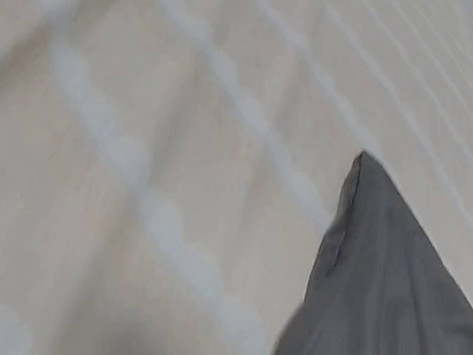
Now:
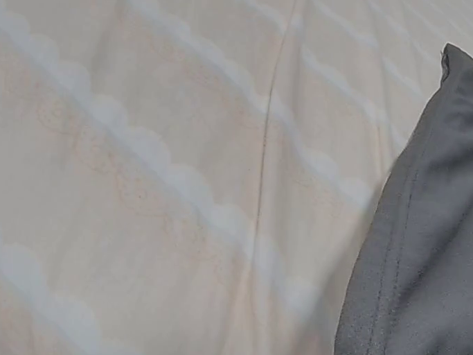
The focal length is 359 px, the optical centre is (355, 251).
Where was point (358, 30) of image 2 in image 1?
[120, 124]
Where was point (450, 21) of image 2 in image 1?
[400, 106]
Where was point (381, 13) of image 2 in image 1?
[230, 82]
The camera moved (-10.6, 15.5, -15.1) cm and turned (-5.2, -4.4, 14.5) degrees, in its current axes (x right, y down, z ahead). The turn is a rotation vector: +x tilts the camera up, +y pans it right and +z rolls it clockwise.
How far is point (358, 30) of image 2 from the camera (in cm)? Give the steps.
Same point in image 1: (120, 124)
Lens distortion: too large to triangulate
Estimated depth ≈ 28.7 cm
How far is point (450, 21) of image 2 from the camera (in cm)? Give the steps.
Same point in image 1: (400, 106)
Lens distortion: too large to triangulate
Estimated depth ≈ 43.4 cm
